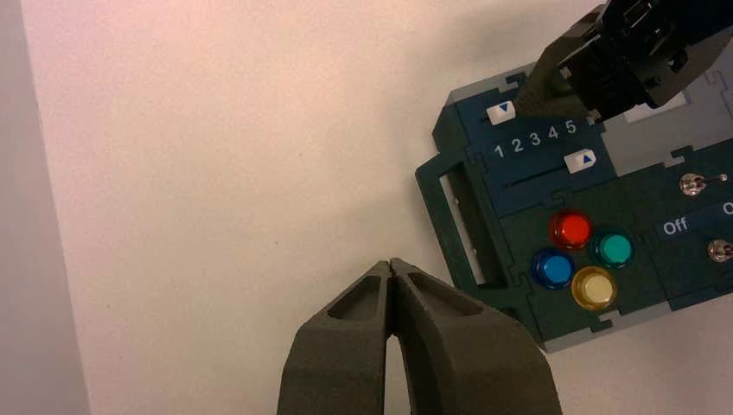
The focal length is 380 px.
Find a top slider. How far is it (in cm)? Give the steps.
Pixel: (501, 111)
Edges: (489, 117), (515, 108)
Apparent size = √((515 - 489)² + (117 - 108)²) = 28 px
Physical size ≈ 2.1 cm
Distance from the camera = focal length · physical size / apparent size = 380 · 2.1 / 28 = 28.5 cm
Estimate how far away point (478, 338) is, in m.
0.077
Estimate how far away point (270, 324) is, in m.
0.381
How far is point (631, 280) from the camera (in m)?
0.283
